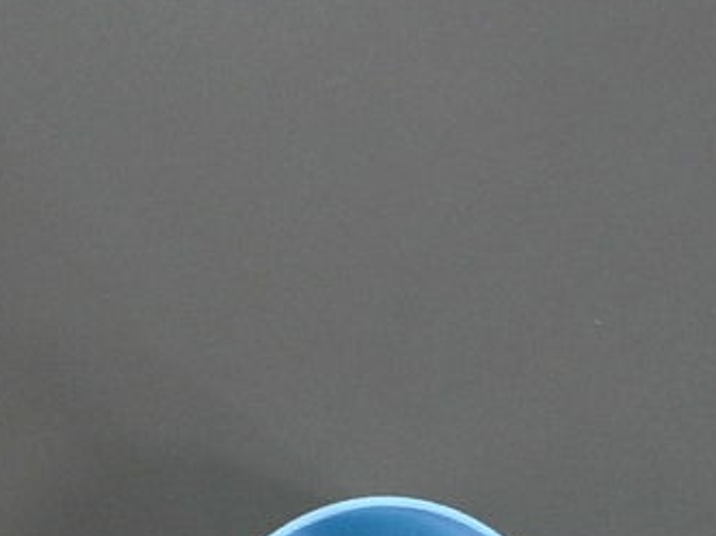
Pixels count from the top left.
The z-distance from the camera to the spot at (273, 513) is 27 centimetres.
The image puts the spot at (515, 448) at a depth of 28 centimetres.
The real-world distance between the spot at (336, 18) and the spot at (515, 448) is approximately 13 centimetres.
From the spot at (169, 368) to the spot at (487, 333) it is 9 centimetres.
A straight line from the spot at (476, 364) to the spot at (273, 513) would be 7 centimetres long.
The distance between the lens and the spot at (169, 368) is 27 centimetres.
